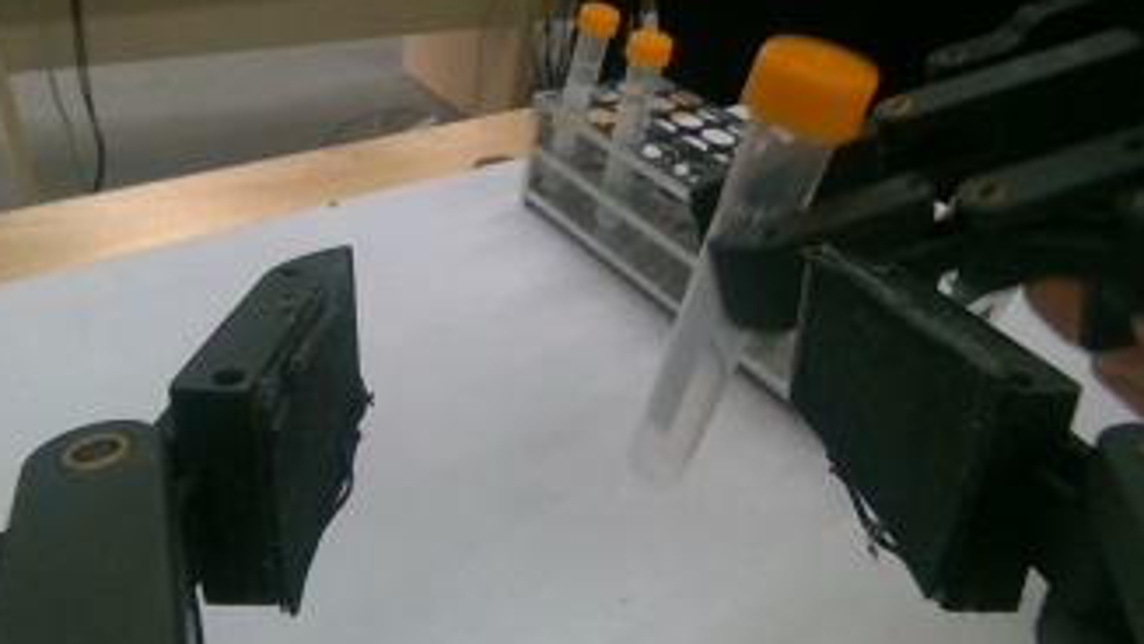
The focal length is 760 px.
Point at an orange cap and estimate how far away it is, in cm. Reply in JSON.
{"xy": [813, 82], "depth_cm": 12.9}
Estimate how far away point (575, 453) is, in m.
0.320
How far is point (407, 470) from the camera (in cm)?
30.2
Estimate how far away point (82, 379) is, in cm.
31.9
